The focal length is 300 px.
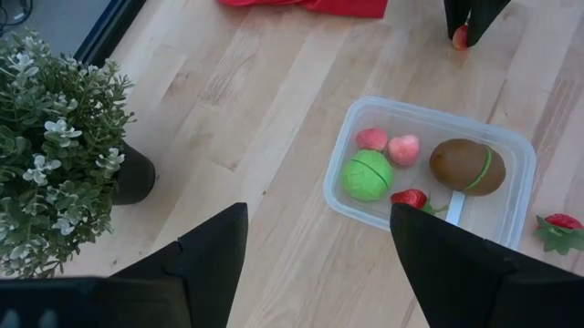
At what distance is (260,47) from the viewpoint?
387 millimetres

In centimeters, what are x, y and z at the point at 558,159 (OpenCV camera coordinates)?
(27.6, -0.8, 30.4)

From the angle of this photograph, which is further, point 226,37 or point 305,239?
point 226,37

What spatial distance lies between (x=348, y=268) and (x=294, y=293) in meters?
0.063

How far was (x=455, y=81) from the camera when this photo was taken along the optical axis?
33.9 centimetres

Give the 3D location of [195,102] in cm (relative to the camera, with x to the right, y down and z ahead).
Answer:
(-12.8, -8.4, 38.3)

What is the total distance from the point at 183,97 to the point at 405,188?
297 mm

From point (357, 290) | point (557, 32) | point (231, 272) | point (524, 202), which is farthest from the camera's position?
point (557, 32)

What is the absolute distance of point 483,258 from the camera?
0.064 metres

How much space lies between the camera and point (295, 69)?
1.223 ft

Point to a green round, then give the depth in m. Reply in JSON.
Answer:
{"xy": [367, 176], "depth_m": 0.290}

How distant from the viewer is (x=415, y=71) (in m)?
0.349

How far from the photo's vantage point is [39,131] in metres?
0.216

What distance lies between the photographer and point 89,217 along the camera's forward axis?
0.759ft

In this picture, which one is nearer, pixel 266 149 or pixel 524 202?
pixel 524 202

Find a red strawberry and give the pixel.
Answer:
(410, 198)

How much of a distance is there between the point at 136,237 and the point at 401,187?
1.030 ft

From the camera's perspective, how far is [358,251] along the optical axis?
0.313m

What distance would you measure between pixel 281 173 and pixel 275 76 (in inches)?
5.01
